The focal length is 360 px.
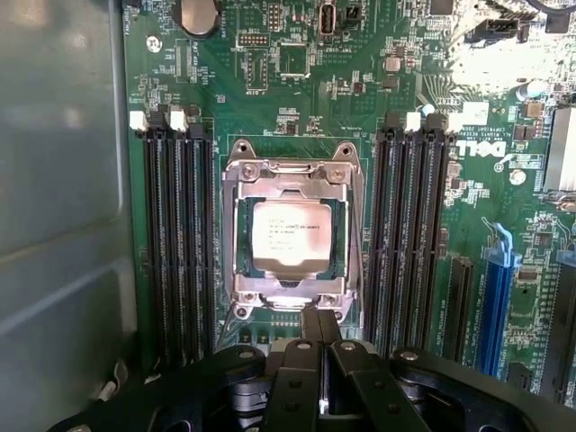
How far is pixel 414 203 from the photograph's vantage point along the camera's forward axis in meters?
0.189

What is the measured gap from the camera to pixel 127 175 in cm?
19.2

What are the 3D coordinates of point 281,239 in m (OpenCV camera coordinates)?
(-0.003, 0.011, 0.190)

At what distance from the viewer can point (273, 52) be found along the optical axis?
18.1 centimetres

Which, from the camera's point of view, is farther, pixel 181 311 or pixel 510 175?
pixel 181 311

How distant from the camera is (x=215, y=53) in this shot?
18.2 centimetres

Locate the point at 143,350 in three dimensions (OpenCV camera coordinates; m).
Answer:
(-0.088, 0.080, 0.215)

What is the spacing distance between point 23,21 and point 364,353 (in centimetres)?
15.9

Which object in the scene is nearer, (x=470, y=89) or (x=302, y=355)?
(x=302, y=355)

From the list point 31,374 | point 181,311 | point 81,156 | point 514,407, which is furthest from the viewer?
point 181,311

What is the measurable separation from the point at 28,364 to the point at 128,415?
3.36 inches

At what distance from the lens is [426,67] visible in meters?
0.180

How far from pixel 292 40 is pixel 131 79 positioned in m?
0.087

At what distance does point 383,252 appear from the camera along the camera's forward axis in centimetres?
19.5

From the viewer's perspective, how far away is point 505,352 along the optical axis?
20.7 centimetres

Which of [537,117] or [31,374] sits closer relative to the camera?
[31,374]

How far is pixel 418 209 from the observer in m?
0.190

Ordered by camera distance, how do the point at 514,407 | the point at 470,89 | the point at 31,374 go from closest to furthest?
the point at 514,407
the point at 31,374
the point at 470,89

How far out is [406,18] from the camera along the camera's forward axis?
0.176 m

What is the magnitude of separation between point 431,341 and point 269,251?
110mm

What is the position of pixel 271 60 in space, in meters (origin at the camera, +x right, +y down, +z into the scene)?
(-0.008, -0.082, 0.182)

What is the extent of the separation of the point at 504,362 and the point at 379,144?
0.492 feet

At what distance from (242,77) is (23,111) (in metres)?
0.099
